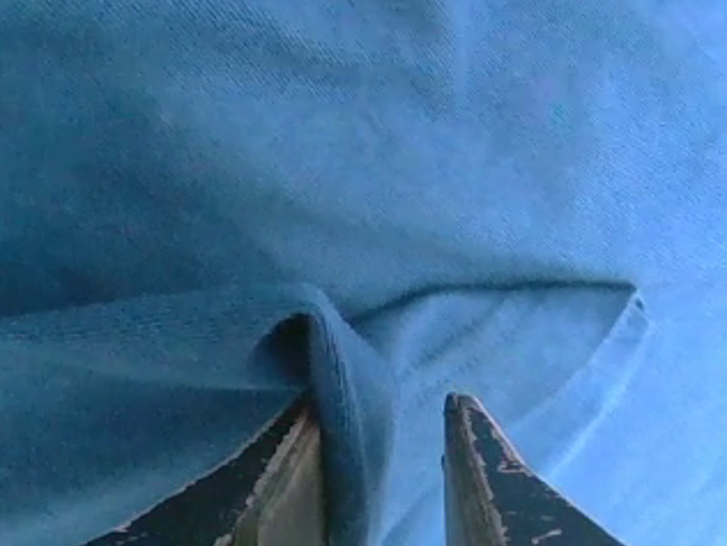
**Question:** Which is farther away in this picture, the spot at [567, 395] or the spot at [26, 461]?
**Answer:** The spot at [567, 395]

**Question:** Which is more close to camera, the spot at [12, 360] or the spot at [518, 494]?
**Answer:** The spot at [518, 494]

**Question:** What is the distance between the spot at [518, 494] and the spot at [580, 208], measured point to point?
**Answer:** About 11.3 cm

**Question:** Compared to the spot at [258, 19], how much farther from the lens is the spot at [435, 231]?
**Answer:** About 3.8 cm

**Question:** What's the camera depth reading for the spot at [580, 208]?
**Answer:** About 19.8 cm

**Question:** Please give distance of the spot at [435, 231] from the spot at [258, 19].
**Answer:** About 5.8 cm

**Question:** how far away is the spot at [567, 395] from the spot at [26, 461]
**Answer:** About 12.3 cm

